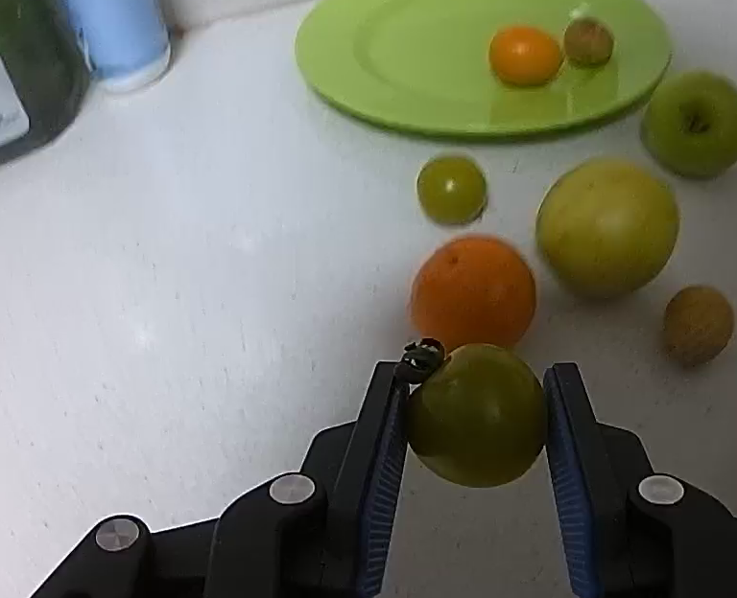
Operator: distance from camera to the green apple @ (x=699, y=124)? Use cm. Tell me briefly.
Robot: The depth at the green apple @ (x=699, y=124) is 21 cm.
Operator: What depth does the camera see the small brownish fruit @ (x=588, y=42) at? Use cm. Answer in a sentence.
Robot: The camera is separated from the small brownish fruit @ (x=588, y=42) by 27 cm.
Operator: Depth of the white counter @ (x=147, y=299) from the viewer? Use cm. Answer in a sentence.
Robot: The white counter @ (x=147, y=299) appears at a camera distance of 24 cm.
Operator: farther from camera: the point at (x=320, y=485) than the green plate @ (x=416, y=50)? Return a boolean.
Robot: false
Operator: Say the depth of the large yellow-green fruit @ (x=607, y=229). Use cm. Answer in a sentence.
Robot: Looking through the camera, the large yellow-green fruit @ (x=607, y=229) is about 18 cm away.
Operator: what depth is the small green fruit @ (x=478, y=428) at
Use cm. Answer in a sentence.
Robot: From the viewpoint of this photo, the small green fruit @ (x=478, y=428) is 10 cm away.
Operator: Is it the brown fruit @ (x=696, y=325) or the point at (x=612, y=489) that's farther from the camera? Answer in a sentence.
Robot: Of the two, the brown fruit @ (x=696, y=325) and the point at (x=612, y=489), the farther is the brown fruit @ (x=696, y=325).
